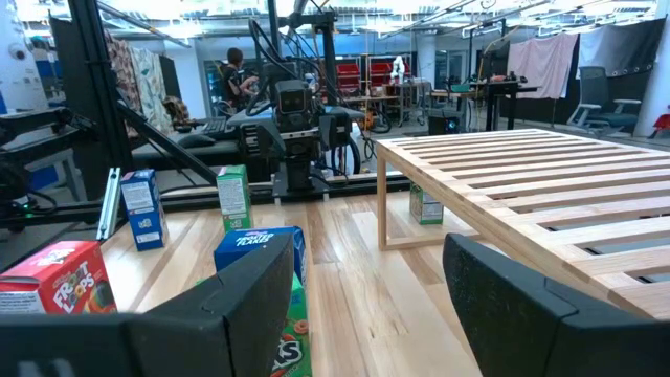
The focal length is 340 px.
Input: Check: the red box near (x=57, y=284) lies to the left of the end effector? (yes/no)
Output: yes
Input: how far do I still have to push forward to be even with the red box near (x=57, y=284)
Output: 0.127 m
